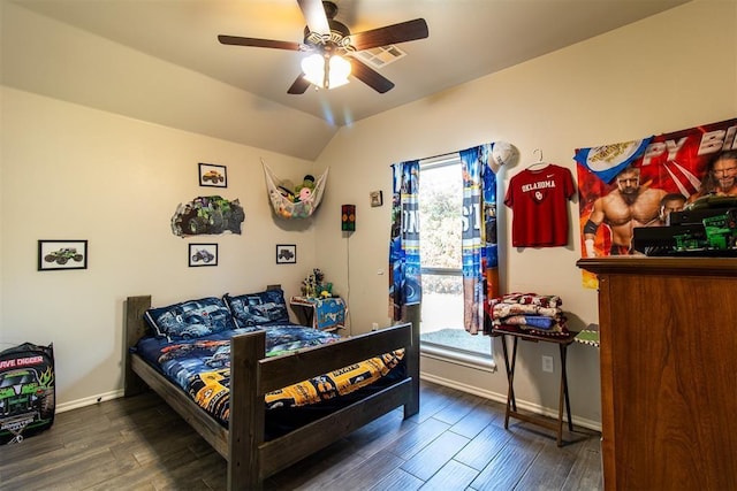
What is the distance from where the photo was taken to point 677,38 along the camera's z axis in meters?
2.09

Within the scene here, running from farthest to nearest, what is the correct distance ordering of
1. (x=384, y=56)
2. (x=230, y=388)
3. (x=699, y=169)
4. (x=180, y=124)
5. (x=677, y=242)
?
(x=180, y=124), (x=384, y=56), (x=699, y=169), (x=230, y=388), (x=677, y=242)

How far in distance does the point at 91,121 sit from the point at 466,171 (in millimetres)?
3352

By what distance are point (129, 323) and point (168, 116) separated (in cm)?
201

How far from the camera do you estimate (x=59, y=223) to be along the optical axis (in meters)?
2.68

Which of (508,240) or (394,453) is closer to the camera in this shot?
(394,453)

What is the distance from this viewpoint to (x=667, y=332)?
30.0 inches

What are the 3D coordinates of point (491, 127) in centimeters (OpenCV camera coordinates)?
(110, -106, 290)

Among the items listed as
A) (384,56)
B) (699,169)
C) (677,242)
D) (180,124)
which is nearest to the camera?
(677,242)

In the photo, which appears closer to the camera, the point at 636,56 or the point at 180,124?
the point at 636,56

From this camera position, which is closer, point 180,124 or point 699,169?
point 699,169

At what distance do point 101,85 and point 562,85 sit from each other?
12.3ft

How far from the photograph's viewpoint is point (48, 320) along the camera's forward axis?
2.63 m

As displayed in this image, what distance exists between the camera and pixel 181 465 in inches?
78.0

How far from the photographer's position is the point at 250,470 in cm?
166

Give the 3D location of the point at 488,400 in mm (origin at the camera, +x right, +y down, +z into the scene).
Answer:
(1057, 1366, 2846)

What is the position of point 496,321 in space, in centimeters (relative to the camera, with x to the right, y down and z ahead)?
(97, 58, 245)

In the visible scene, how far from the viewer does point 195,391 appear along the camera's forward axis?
1.99 m

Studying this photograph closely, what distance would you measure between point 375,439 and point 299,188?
9.73ft

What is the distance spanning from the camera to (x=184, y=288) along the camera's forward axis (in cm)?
337

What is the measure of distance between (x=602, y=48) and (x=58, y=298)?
184 inches

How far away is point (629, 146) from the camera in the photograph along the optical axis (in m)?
2.23

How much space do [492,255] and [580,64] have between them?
62.4 inches
